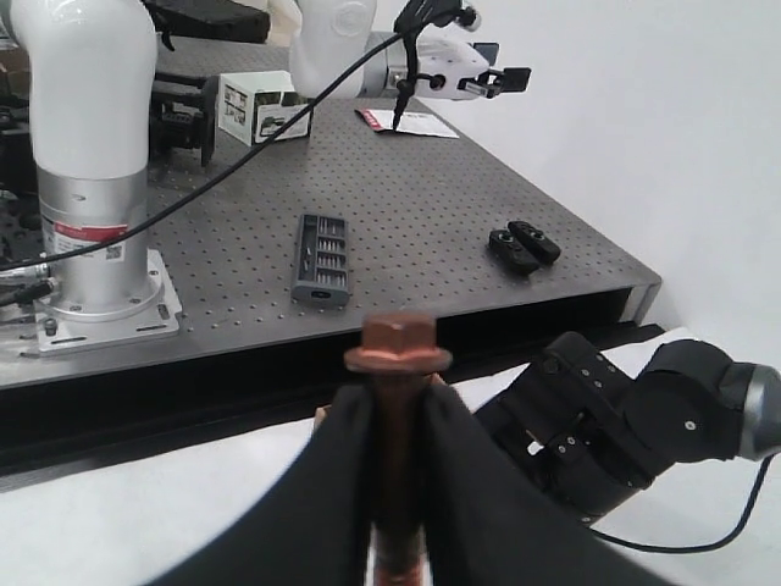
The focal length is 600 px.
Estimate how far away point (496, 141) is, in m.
1.226
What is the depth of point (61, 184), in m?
0.527
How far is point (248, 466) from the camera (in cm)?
56.2
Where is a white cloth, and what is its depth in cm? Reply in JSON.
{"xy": [123, 514], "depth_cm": 50.1}
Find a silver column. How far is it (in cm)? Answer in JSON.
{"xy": [92, 197], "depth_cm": 53.5}
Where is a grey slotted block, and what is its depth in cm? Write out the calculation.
Pixel: (323, 256)
Endpoints: (297, 258), (348, 265)
Span in pixels = sqrt((348 - 297)^2 + (265 - 258)^2) = 51 px
Physical span: about 6.3 cm
Depth = focal length * physical span / span in pixels = 600 * 6.3 / 51 = 74.1 cm
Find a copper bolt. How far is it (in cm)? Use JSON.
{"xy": [397, 348], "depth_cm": 10.7}
